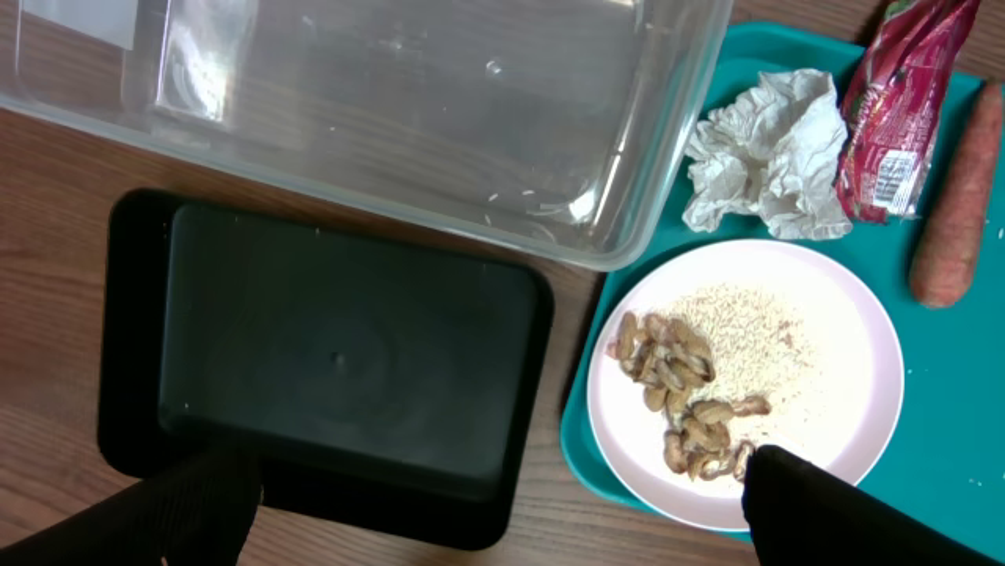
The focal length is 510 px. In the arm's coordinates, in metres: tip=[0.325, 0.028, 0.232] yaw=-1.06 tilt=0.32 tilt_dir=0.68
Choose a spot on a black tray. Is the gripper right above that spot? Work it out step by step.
Black tray: pixel (354, 345)
Where the gripper would land: (523, 287)
Gap right in the image ≈ -0.113 m
Gap up in the image ≈ -0.041 m
Image right, in the arm's axes = (cos(yaw), sin(yaw)) = (cos(-1.06), sin(-1.06)) = (0.489, -0.872)
Image up, in the arm's axes = (-sin(yaw), cos(yaw)) = (0.872, 0.489)
Move = gap right × image right + gap up × image up = -0.113 × (0.489, -0.872) + (-0.041) × (0.872, 0.489) = (-0.091, 0.078) m
Target = tip + move = (0.325, 0.028) + (-0.091, 0.078) = (0.234, 0.106) m
Distance to move = √((-0.091)² + 0.078²) = 0.120 m
Lined up (within 0.02 m)? 0.120 ≥ 0.02, so no
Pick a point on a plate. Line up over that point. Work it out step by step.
Plate: pixel (779, 268)
Where the gripper would land: (523, 287)
Gap right in the image ≈ 0.153 m
Gap up in the image ≈ 0.017 m
Image right, in the arm's axes = (cos(yaw), sin(yaw)) = (cos(-1.06), sin(-1.06)) = (0.489, -0.872)
Image up, in the arm's axes = (-sin(yaw), cos(yaw)) = (0.872, 0.489)
Move = gap right × image right + gap up × image up = 0.153 × (0.489, -0.872) + 0.017 × (0.872, 0.489) = (0.090, -0.125) m
Target = tip + move = (0.325, 0.028) + (0.090, -0.125) = (0.415, -0.097) m
Distance to move = √(0.090² + (-0.125)²) = 0.154 m
Already lined up (within 0.02 m)? 0.154 ≥ 0.02, so no
